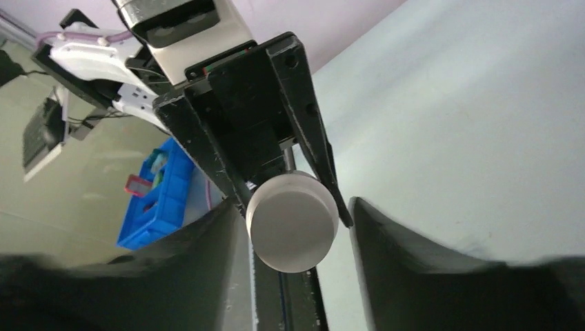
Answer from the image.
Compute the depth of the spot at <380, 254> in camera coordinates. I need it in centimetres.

9.1 cm

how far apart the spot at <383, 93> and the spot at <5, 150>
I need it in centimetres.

167.8 cm

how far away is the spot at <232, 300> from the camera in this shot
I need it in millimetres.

557 mm

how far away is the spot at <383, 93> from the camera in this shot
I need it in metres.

0.575 m

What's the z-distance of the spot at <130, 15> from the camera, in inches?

5.3 in

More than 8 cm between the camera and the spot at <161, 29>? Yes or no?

Yes

